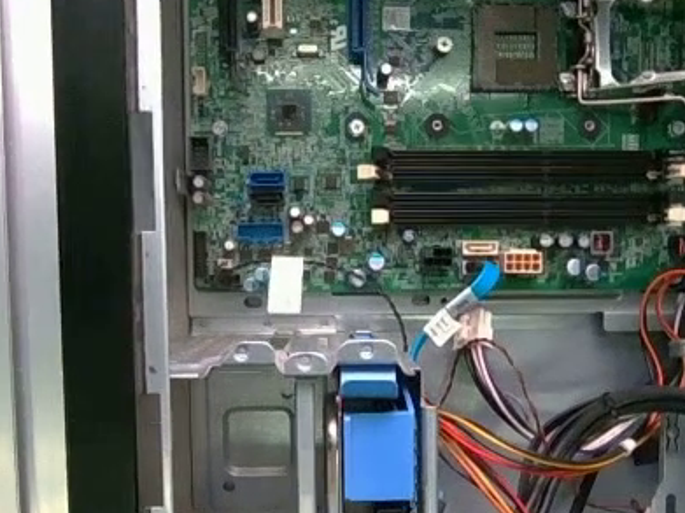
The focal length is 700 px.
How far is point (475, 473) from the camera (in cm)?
29.5
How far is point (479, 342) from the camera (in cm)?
34.2
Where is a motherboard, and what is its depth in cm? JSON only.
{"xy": [398, 126], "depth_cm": 33.9}
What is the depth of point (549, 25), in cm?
33.7
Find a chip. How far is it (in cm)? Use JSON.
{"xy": [514, 37], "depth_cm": 33.7}
